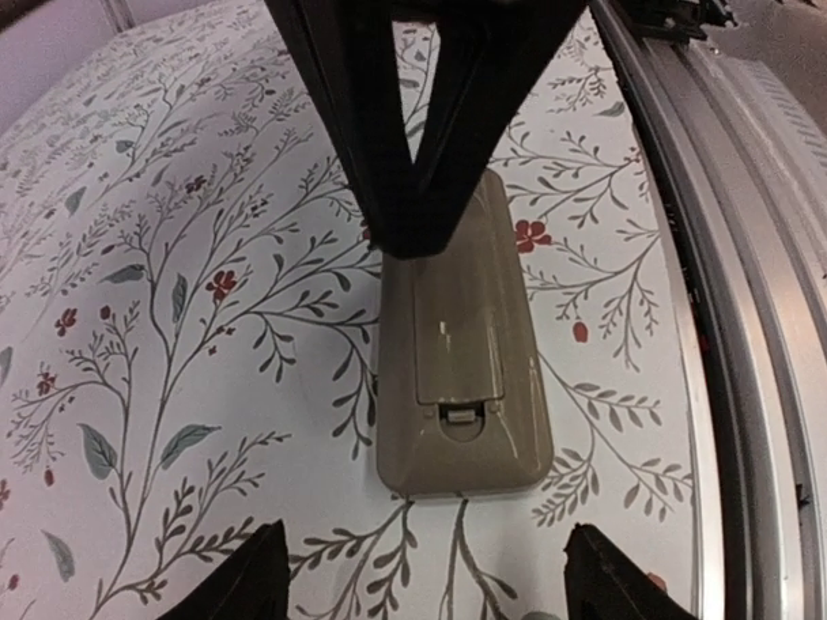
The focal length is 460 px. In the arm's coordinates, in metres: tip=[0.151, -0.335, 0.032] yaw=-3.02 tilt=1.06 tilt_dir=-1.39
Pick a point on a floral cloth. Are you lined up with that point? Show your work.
Floral cloth: at (187, 265)
Where the gripper would land if lowered straight down: (437, 560)
Offset right in the picture ≈ -0.116 m
Offset up in the picture ≈ 0.120 m
Picture right, in the arm's axes = (cos(yaw), sin(yaw)) = (cos(-3.02), sin(-3.02)) = (-0.993, -0.121)
Picture up, in the arm's axes = (-sin(yaw), cos(yaw)) = (0.121, -0.993)
Move = offset right × picture right + offset up × picture up = -0.116 × (-0.993, -0.121) + 0.120 × (0.121, -0.993) = (0.130, -0.105) m
Target = tip + move = (0.151, -0.335) + (0.130, -0.105) = (0.281, -0.440) m
Length of the move = √(0.130² + (-0.105)²) = 0.167 m
Lined up (within 0.02 m)? 0.167 ≥ 0.02, so no
